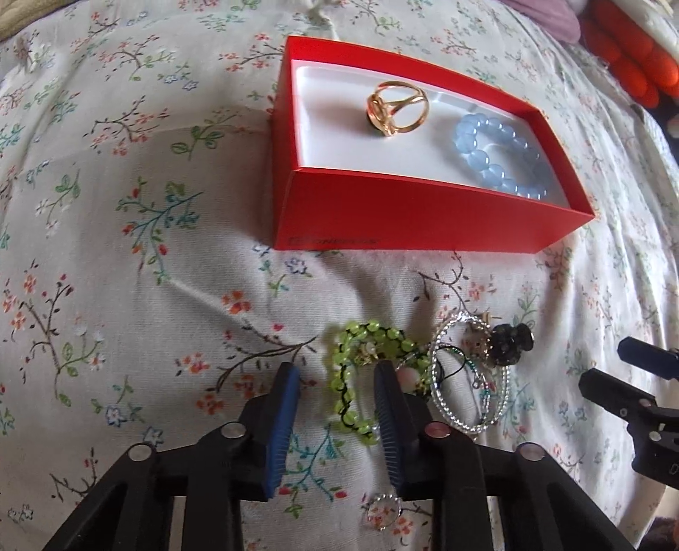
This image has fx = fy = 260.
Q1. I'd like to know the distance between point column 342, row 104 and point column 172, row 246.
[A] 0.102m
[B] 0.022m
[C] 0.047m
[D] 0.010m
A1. A

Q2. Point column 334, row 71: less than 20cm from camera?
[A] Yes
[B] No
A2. A

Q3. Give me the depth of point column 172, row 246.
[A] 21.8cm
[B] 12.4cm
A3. B

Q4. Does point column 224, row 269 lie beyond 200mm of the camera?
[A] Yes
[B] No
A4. B

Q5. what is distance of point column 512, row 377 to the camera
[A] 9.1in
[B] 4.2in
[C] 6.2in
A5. C

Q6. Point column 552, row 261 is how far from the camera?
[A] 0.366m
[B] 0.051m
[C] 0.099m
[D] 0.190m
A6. D

